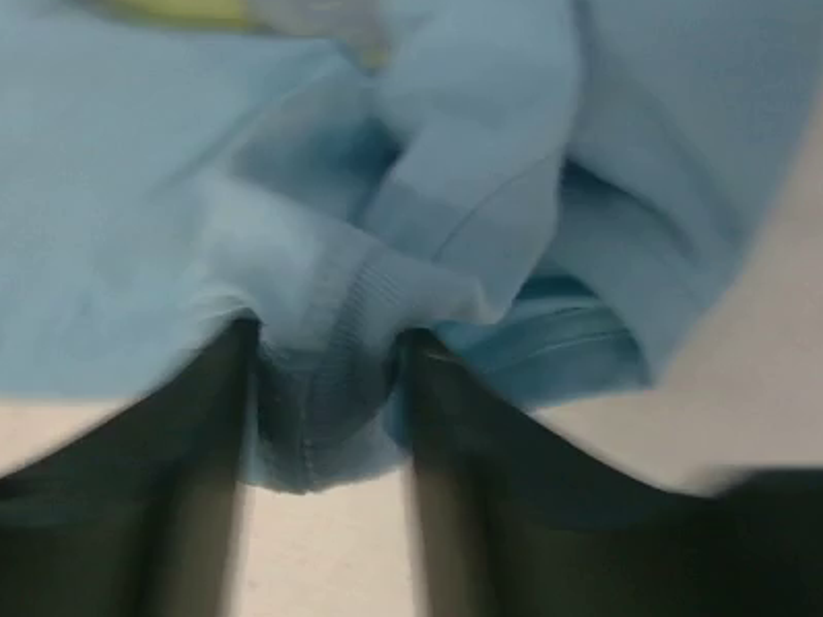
### The cloth @ (64, 188) sideways from the fingers: how far? (Unit: mm) Answer in JSON. Count right as positive.
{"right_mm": -85}

### Suppose you drive the end effector forward by 40 mm. Would you still come up short of the cloth @ (64, 188)? Answer in JSON.
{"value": true}

